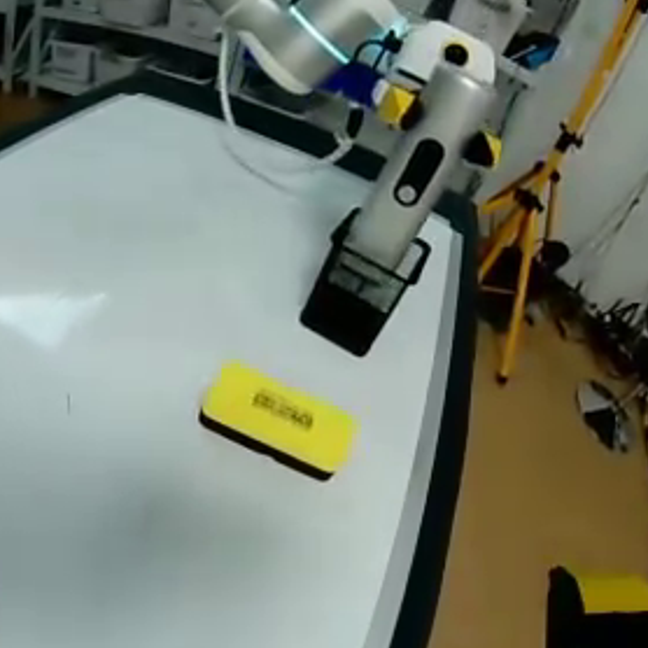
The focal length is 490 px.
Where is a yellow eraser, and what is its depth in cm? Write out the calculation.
Position in the image: (250, 409)
Endpoints: (210, 390), (348, 453)
Apparent size = sqrt((348 - 210)**2 + (453 - 390)**2) = 152 px
True size ~ 10.7 cm
Distance = focal length * true size / apparent size = 490 * 10.7 / 152 = 34.5 cm
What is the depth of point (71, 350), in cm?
36.6
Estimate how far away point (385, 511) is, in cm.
35.0
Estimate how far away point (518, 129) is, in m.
1.906
